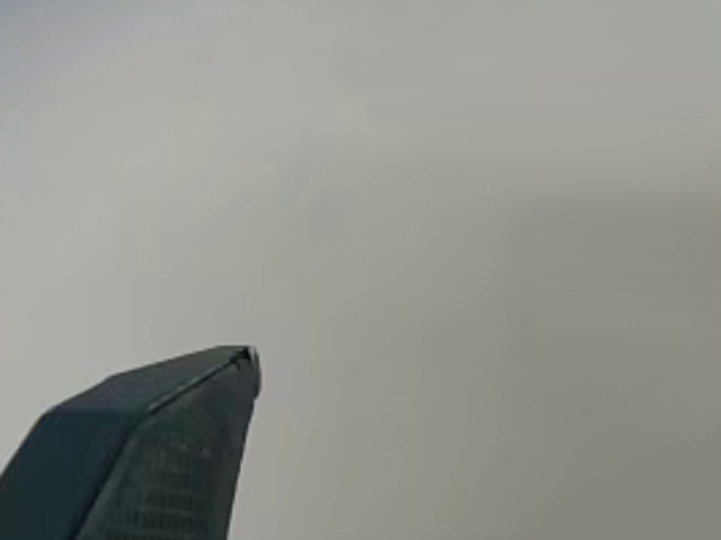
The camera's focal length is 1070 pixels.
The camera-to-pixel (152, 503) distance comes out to 8 cm.
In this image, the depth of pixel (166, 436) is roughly 8 cm.
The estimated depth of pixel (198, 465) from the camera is 9 cm.
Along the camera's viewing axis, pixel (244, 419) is 10 cm out.
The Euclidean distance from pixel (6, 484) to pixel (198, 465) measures 2 cm.
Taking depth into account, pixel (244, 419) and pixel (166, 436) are 2 cm apart.
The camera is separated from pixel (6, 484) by 7 cm.
